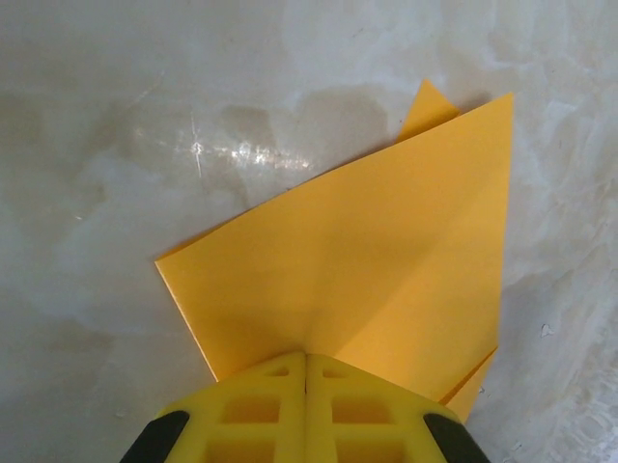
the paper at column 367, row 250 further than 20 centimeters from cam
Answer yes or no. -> No.
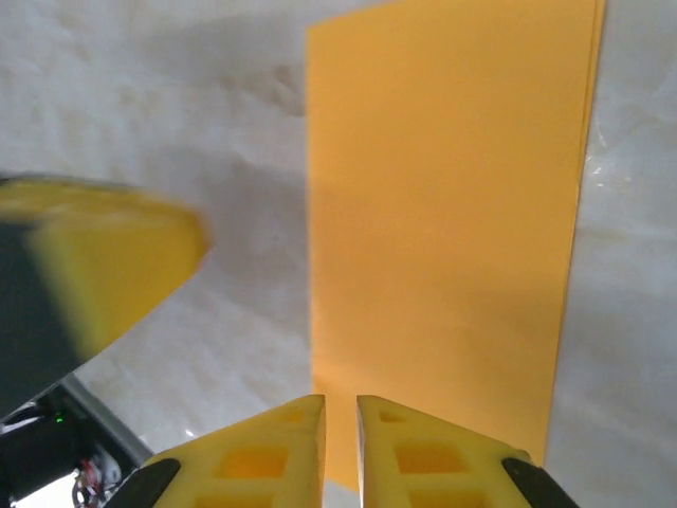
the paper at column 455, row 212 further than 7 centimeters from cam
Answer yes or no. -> Yes.
